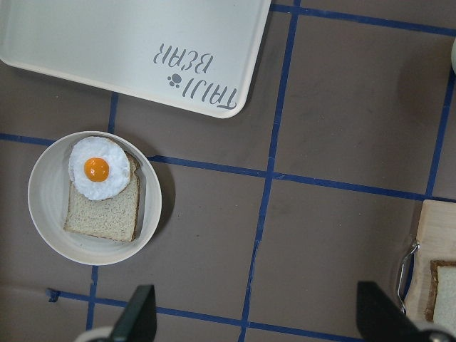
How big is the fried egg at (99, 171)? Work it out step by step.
Real size: about 9.1 cm
Edges: (99, 137), (99, 199)
Apparent size = 199 - 137 = 62 px
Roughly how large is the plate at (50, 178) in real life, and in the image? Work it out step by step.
Real size: about 20.1 cm
Edges: (94, 131), (94, 264)
Apparent size = 264 - 131 = 133 px
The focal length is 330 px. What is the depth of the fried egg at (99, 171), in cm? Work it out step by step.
Distance from the camera = focal length * real size / apparent size = 330 * 9.1 / 62 = 48.4 cm
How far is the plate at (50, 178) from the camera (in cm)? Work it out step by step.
Distance from the camera = focal length * real size / apparent size = 330 * 20.1 / 133 = 49.9 cm
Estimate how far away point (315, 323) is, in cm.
51.9
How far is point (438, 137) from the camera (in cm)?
48.3
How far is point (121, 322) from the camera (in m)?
0.113
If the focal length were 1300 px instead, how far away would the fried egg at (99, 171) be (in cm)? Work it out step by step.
Distance from the camera = focal length * real size / apparent size = 1300 * 9.1 / 62 = 190.8 cm
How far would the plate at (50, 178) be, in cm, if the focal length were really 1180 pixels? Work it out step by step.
Distance from the camera = focal length * real size / apparent size = 1180 * 20.1 / 133 = 178.3 cm
